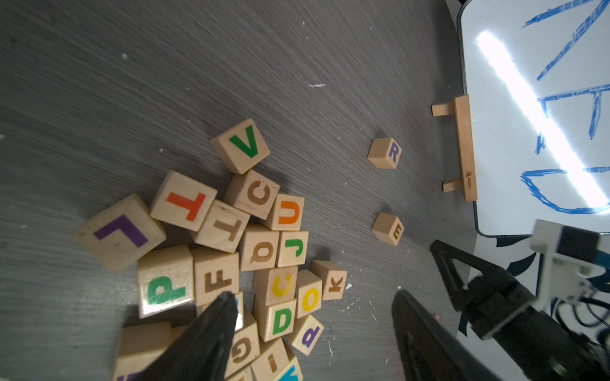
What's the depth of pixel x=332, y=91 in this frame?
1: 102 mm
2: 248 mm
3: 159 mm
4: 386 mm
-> 2: 248 mm
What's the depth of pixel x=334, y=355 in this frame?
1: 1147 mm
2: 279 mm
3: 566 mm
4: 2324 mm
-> 2: 279 mm
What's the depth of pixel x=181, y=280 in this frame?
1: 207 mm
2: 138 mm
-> 2: 138 mm
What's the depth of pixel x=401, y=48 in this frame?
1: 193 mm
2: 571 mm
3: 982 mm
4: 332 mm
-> 4: 332 mm
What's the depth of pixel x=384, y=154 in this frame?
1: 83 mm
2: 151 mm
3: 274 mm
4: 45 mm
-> 3: 274 mm
